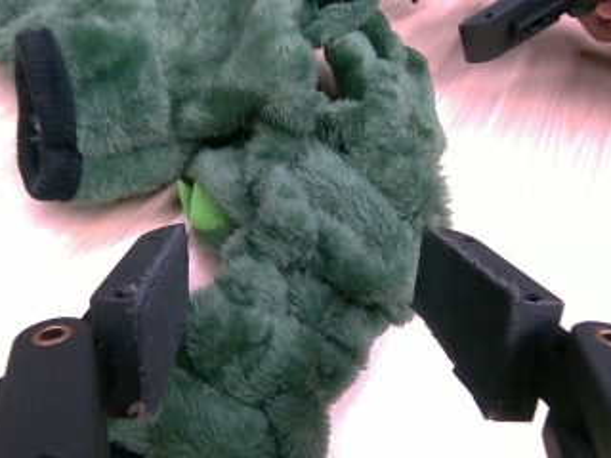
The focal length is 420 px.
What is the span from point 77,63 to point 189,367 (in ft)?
0.34

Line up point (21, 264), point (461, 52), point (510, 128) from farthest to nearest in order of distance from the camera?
point (461, 52), point (510, 128), point (21, 264)

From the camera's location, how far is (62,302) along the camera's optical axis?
0.13 meters

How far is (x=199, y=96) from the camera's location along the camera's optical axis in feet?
0.49

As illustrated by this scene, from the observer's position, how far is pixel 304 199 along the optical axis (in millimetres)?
112

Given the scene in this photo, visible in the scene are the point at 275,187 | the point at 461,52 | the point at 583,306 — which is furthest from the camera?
the point at 461,52

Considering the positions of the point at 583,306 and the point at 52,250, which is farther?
the point at 583,306

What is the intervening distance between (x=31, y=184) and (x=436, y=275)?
0.415 feet

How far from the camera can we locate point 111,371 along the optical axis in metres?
0.07

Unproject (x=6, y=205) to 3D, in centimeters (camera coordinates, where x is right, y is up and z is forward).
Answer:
(-10.9, 0.9, 14.1)

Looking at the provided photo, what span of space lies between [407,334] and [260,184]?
0.259 feet

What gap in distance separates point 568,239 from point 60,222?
0.21m

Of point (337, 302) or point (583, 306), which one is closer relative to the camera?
point (337, 302)

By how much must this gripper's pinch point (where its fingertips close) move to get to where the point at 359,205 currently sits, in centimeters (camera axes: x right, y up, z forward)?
(1.6, 1.4, 0.5)

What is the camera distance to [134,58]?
0.450 feet

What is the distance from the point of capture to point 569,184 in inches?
8.49

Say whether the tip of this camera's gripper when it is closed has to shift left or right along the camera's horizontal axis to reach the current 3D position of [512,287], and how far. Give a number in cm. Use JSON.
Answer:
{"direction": "right", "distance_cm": 3.5}

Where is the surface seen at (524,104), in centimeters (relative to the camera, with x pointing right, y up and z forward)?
(12.2, 7.1, 24.5)

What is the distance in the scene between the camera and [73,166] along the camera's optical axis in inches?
5.02

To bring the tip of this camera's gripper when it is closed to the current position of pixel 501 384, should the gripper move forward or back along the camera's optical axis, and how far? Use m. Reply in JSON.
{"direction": "back", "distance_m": 0.041}

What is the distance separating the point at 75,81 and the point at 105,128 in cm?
1.7

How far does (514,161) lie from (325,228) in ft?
0.49

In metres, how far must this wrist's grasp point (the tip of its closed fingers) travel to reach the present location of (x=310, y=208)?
0.01

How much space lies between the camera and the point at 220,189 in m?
0.12

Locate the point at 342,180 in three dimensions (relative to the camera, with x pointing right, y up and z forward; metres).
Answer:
(0.010, 0.014, 0.121)

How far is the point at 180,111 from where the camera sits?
14.8 cm

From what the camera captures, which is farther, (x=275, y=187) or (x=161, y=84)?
(x=161, y=84)
